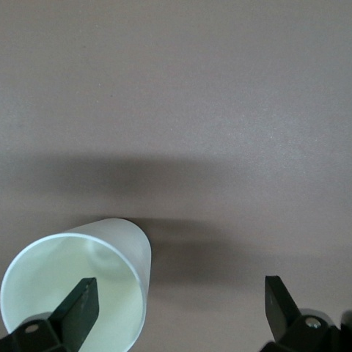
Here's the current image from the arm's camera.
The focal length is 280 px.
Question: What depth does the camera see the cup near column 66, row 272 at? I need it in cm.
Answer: The cup near column 66, row 272 appears at a camera distance of 20.0 cm.

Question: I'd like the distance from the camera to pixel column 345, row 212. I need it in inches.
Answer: Along the camera's viewing axis, pixel column 345, row 212 is 8.4 in out.

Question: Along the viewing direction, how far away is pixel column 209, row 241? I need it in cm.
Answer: Relative to the camera, pixel column 209, row 241 sits at a depth of 22.5 cm.

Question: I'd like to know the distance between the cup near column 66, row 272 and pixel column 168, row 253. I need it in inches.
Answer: The distance of the cup near column 66, row 272 from pixel column 168, row 253 is about 2.9 in.

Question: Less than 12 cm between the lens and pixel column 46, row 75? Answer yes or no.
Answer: No

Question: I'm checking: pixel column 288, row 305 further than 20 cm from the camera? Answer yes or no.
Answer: No

